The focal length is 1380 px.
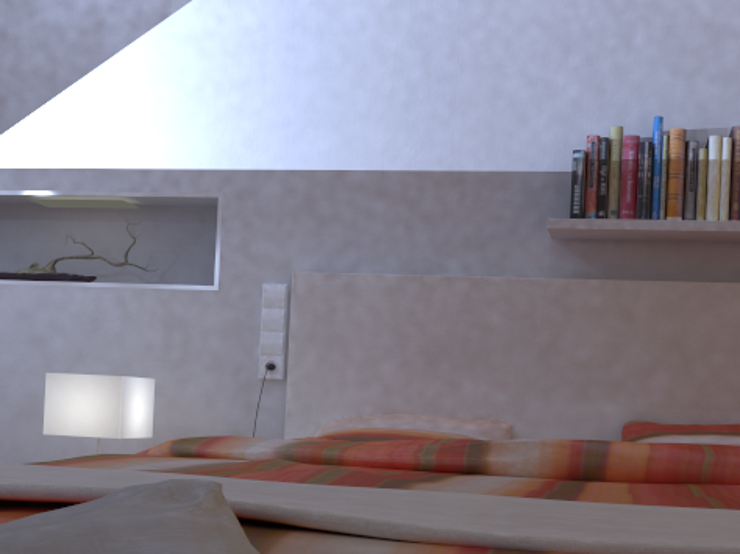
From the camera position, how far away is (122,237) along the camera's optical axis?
15.1 feet

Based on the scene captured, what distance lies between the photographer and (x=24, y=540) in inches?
39.5

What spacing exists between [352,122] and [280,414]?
35.3 inches

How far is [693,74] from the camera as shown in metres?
4.02

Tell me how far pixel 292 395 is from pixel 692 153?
129 cm

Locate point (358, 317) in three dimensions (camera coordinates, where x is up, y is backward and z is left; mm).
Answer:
(-118, -4014, 35)

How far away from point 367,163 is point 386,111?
0.16 m

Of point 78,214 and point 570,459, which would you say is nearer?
point 570,459

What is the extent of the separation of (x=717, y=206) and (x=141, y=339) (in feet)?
5.67

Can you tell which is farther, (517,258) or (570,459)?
(517,258)

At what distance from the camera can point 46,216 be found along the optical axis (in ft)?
15.3

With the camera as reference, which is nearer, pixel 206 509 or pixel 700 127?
pixel 206 509

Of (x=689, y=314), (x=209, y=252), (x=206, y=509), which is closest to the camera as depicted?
(x=206, y=509)

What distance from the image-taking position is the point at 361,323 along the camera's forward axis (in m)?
4.01

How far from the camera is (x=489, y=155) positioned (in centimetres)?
410

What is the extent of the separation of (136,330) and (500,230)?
1.15 m

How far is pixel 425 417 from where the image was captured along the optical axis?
12.9 feet

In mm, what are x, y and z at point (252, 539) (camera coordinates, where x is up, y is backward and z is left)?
(-233, -1216, 105)

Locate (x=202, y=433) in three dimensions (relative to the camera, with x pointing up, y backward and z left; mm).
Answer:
(-474, -4169, 510)

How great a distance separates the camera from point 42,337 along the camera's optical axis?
4.29 metres

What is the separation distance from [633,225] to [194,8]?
1.52 metres

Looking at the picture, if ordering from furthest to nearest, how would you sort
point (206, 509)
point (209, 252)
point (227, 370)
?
point (209, 252) → point (227, 370) → point (206, 509)

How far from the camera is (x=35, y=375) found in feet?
14.1
